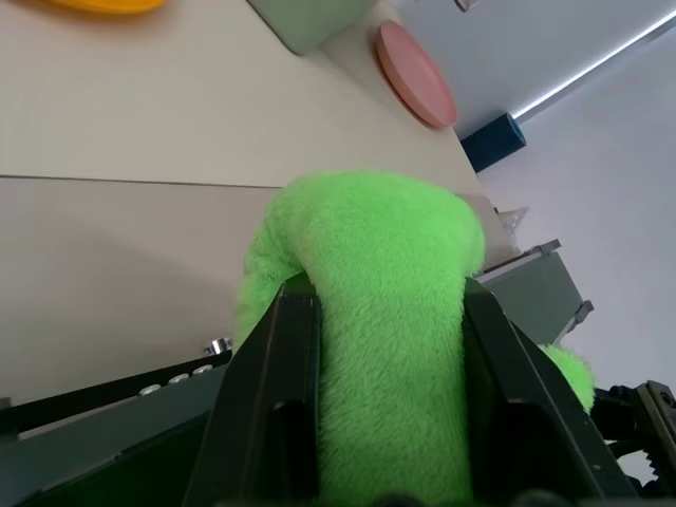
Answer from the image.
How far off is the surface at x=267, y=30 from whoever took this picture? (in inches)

approx. 16.1 in

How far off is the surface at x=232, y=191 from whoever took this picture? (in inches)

approx. 11.3 in

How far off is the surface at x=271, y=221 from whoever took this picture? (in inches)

approx. 4.0 in

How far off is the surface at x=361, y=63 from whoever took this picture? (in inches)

approx. 21.7 in

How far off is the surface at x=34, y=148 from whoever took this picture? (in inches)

approx. 7.9 in

